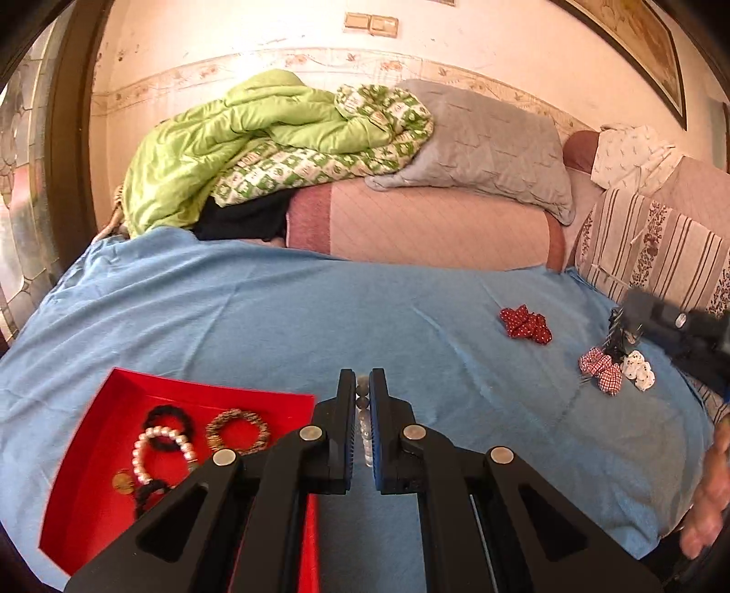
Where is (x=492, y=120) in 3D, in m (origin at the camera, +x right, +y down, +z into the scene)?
(0.374, -0.535, 0.616)

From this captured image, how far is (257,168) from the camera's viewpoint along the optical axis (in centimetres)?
57.1

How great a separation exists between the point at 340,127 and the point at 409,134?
16.2 centimetres

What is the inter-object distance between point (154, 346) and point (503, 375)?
1.554 ft

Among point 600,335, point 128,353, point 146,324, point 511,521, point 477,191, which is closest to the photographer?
point 511,521

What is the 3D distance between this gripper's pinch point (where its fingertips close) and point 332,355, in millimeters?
223

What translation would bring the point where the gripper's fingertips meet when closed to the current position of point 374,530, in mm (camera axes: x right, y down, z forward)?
(9, 143, 37)

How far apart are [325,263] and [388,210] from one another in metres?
0.191

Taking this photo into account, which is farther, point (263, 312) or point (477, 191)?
point (477, 191)

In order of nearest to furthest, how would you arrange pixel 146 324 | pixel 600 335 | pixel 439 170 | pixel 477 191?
pixel 146 324
pixel 600 335
pixel 439 170
pixel 477 191

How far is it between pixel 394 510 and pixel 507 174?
76.6cm

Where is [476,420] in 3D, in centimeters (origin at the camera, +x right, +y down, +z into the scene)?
(12.6, 12.8, 27.5)

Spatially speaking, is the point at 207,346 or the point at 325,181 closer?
the point at 207,346

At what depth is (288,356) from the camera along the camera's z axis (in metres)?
0.335

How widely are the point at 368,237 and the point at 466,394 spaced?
0.428 meters

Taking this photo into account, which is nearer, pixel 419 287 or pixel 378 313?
pixel 378 313

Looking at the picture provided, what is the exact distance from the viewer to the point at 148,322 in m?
0.327

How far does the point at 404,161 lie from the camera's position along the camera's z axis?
59.4 cm

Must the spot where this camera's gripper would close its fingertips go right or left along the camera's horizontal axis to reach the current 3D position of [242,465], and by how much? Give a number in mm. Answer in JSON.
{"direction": "left", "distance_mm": 35}

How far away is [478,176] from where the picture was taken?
1.996ft

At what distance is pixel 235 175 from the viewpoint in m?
0.573

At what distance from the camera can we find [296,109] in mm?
531

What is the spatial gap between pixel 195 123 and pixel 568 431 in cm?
97.9

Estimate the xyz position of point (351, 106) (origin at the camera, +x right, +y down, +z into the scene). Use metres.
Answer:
(-0.028, -0.463, 0.535)

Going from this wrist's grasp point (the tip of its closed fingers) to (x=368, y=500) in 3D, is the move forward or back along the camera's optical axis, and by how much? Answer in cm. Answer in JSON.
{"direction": "forward", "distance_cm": 6.3}

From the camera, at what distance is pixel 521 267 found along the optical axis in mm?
699

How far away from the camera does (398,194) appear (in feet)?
2.029
